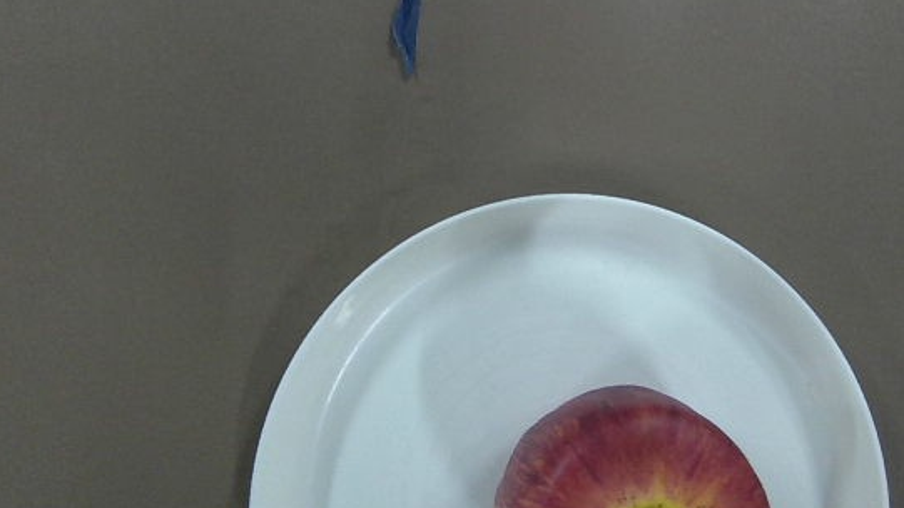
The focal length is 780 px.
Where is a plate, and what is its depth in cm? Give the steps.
Position in the image: (522, 304)
Opposite edges: (278, 388), (859, 388)
Span in pixels = 859 - 278 = 581 px
True span: about 17.3 cm
Depth = focal length * true span / span in pixels = 780 * 17.3 / 581 = 23.2 cm
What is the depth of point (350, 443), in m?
0.24
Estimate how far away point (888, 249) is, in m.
0.26
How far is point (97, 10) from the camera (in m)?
0.26
